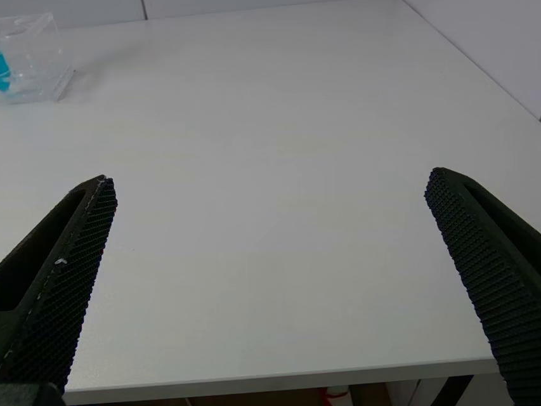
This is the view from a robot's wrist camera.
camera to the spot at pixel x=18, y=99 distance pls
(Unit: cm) 48.0
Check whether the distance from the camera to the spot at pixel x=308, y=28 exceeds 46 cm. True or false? True.
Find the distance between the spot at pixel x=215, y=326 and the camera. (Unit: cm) 26.4
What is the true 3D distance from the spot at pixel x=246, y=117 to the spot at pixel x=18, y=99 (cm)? 28.7
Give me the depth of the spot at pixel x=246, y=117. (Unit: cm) 44.0
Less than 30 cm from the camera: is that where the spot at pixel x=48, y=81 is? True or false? False.
